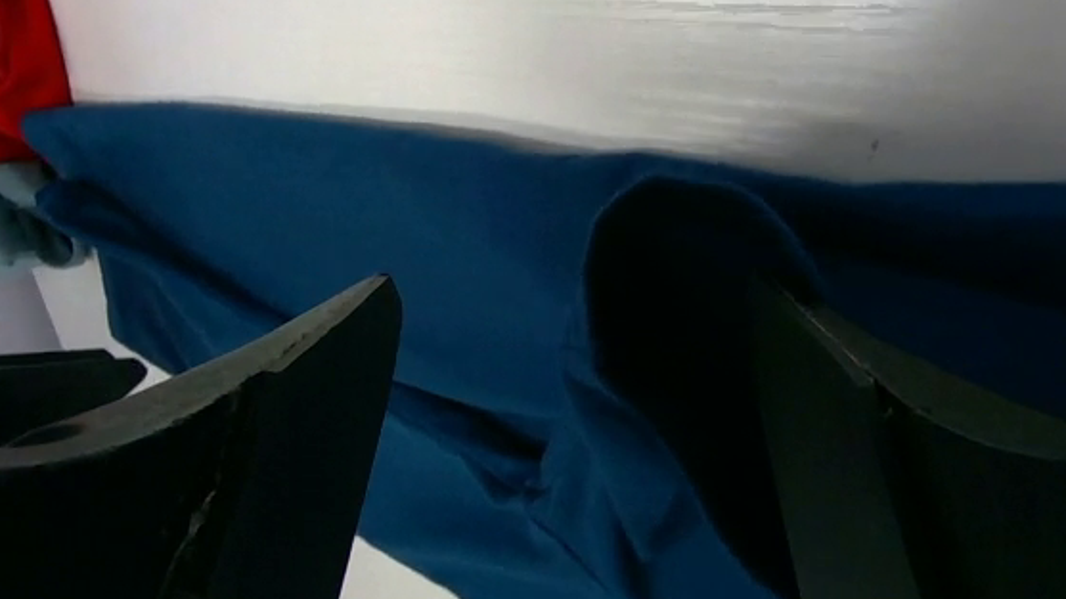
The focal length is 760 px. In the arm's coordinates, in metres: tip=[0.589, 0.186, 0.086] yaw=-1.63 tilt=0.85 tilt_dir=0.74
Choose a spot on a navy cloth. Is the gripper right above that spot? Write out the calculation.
Navy cloth: at (571, 475)
Going straight down, the gripper lands at: (586, 279)
Offset right in the picture ≈ -0.029 m
Offset up in the picture ≈ -0.078 m
Picture right, in the arm's axes = (cos(yaw), sin(yaw)) = (cos(-1.63), sin(-1.63)) = (-0.059, -0.998)
Picture up, in the arm's axes = (-sin(yaw), cos(yaw)) = (0.998, -0.059)
Move = offset right × picture right + offset up × picture up = -0.029 × (-0.059, -0.998) + (-0.078) × (0.998, -0.059) = (-0.076, 0.034) m
New position = tip + move = (0.589, 0.186) + (-0.076, 0.034) = (0.513, 0.220) m
Length of the move = √((-0.076)² + 0.034²) = 0.083 m
Lined up (within 0.02 m)? 0.083 ≥ 0.02, so no
